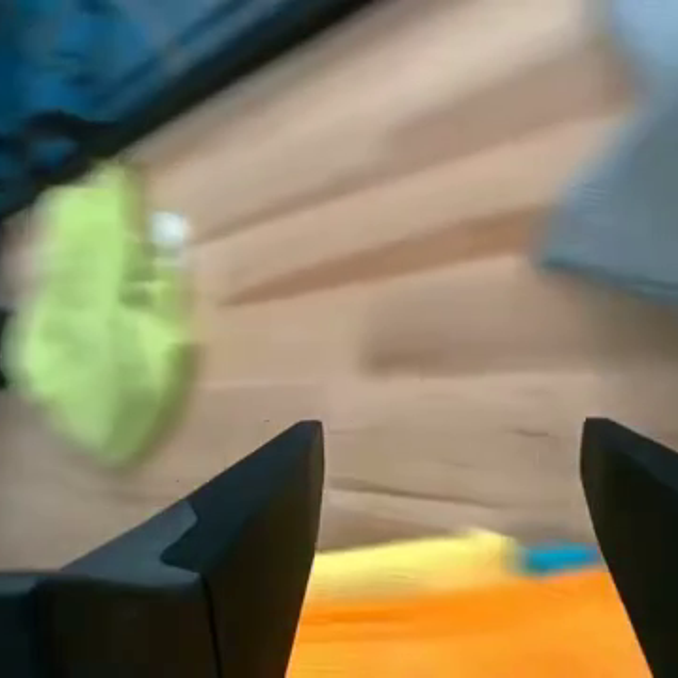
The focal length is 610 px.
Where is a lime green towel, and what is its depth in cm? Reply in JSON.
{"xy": [98, 339], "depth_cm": 39.0}
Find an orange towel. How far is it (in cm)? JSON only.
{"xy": [403, 639], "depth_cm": 17.9}
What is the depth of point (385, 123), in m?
0.285
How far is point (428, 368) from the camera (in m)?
0.242
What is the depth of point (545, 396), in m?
0.207
